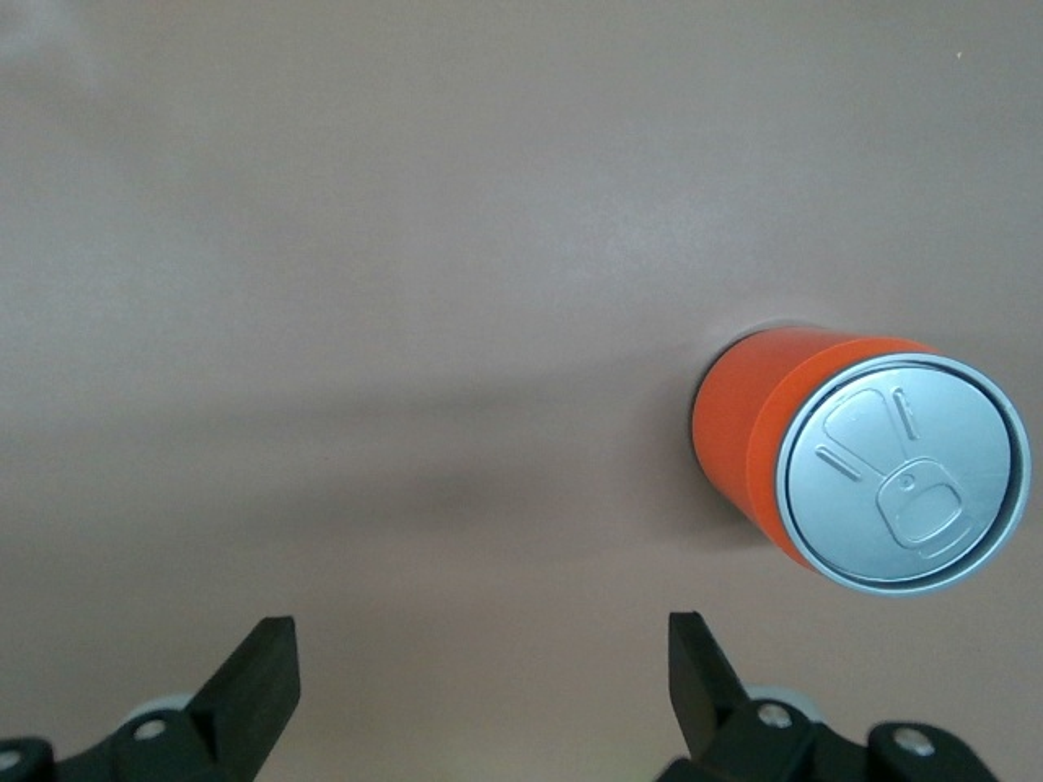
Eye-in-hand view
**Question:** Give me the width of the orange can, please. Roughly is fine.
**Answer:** It measures about 7 in.

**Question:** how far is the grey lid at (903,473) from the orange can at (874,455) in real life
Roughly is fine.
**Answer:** Around 1 in, point to point.

